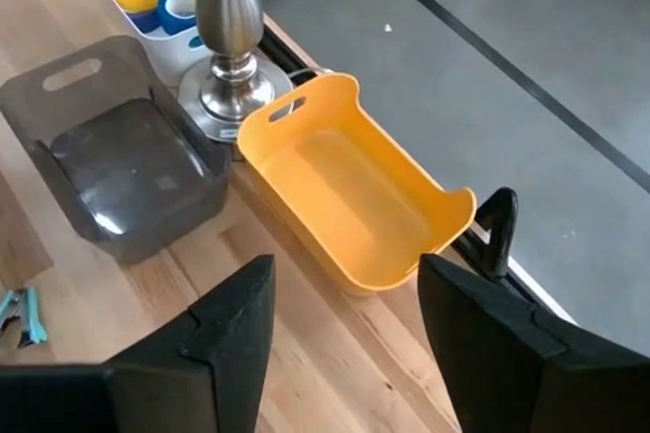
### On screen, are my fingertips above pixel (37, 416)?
Yes.

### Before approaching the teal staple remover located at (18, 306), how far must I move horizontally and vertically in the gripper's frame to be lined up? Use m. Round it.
The gripper should go 0.26 m left and 0.16 m down.

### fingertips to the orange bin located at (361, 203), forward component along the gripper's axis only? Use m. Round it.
Estimated 0.32 m.

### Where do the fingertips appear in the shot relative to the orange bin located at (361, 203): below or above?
The fingertips appear below the orange bin located at (361, 203) in the shot.

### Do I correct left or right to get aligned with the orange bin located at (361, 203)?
The orange bin located at (361, 203)? right.

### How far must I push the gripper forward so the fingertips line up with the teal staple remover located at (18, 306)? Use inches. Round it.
8 in more.

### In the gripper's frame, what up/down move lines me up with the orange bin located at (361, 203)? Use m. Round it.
The TCP, moving up or down in the gripper's frame to center on the orange bin located at (361, 203), needs to go 0.11 m down.

